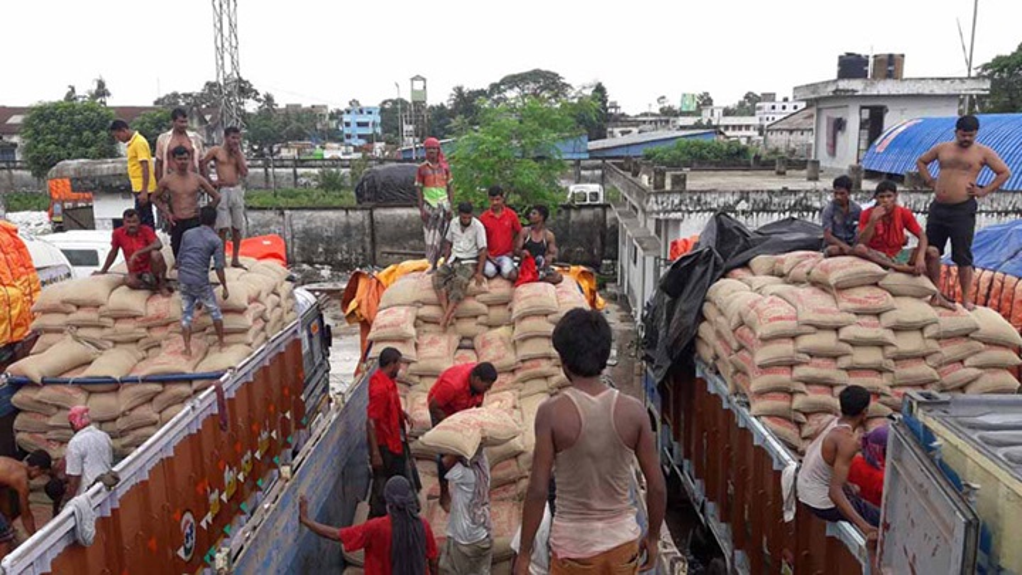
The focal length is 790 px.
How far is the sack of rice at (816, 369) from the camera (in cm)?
473.0
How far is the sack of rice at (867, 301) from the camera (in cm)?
483.2
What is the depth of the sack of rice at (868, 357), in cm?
471.5
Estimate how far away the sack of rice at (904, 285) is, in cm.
486.3
